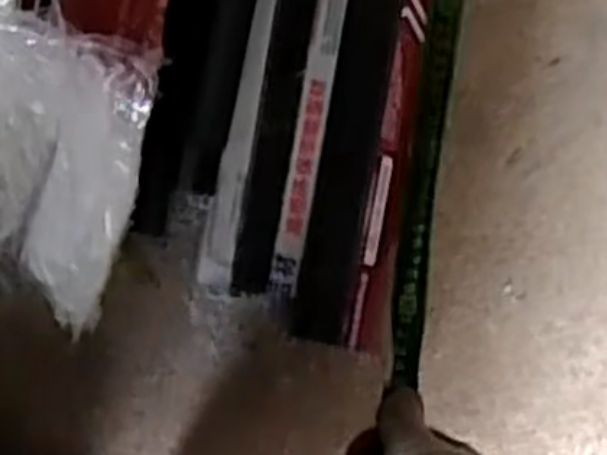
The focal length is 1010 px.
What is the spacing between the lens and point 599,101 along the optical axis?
0.716m

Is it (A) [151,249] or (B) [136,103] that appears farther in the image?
(A) [151,249]

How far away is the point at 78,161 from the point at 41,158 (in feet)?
0.103

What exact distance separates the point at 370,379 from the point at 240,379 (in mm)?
82

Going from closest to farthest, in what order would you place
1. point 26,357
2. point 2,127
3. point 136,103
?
1. point 136,103
2. point 2,127
3. point 26,357

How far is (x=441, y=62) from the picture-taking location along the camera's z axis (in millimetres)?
660

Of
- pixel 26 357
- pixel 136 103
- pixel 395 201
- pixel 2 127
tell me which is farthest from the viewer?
pixel 395 201

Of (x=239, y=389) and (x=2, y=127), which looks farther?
(x=239, y=389)

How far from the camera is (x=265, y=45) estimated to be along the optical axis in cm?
62.4

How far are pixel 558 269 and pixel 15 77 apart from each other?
38.5 centimetres

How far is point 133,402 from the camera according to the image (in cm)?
61.2

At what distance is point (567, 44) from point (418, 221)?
0.550ft

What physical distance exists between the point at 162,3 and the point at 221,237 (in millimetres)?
145

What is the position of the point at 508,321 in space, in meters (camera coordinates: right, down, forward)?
(0.133, 0.062, 0.688)

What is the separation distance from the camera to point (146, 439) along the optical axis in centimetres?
61.3

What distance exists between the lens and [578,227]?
705 mm

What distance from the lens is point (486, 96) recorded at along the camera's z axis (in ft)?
2.278

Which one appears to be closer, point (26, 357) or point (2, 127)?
point (2, 127)

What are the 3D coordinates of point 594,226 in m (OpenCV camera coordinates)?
(0.193, -0.001, 0.708)

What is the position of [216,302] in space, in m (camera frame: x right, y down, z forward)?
(-0.055, 0.047, 0.629)

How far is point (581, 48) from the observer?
711 mm

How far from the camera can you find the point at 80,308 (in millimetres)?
479

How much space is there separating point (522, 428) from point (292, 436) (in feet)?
0.521
